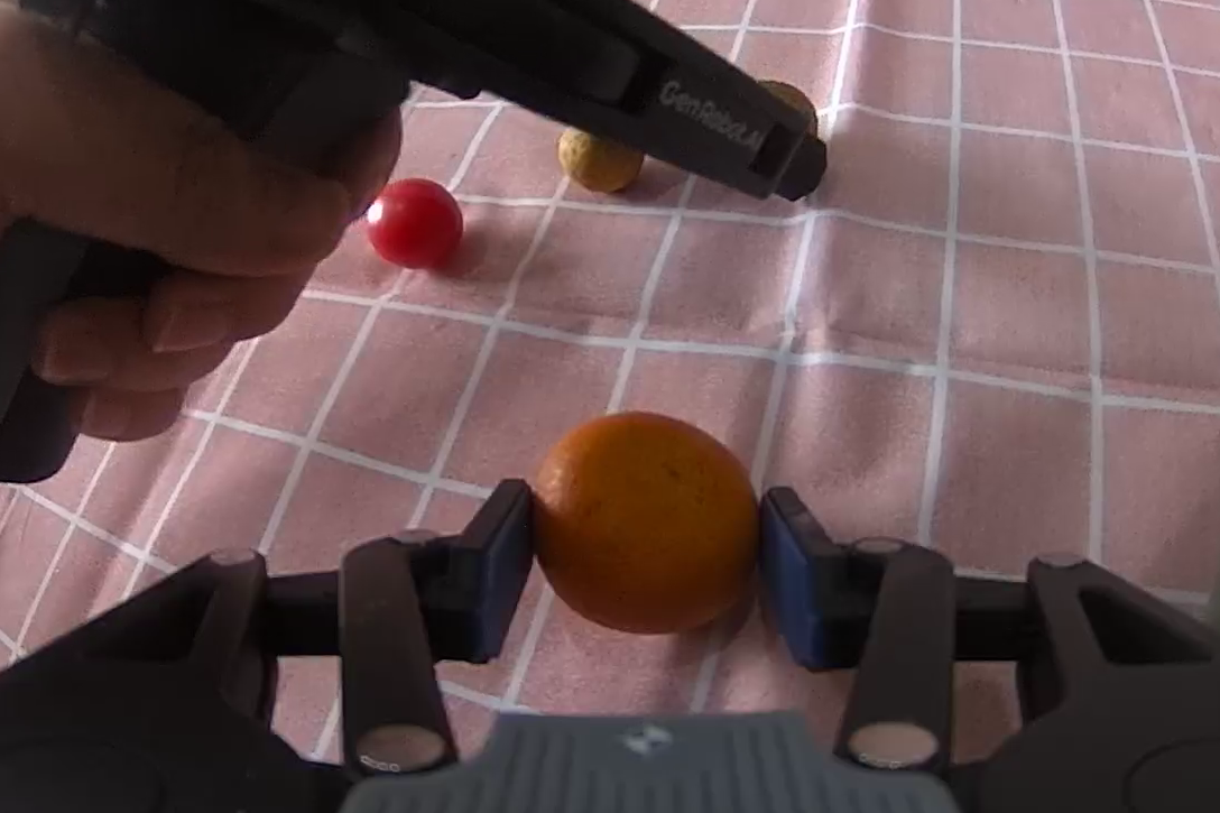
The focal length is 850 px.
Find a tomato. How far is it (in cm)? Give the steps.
Pixel: (415, 221)
Opposite edges: (414, 178), (414, 268)
Size in pixels = 268 - 178 = 90 px
True size ~ 2.6 cm
Depth = focal length * true size / size in pixels = 850 * 2.6 / 90 = 24.6 cm
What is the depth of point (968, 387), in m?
0.19
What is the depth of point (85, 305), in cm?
11.6
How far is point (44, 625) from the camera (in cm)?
19.1
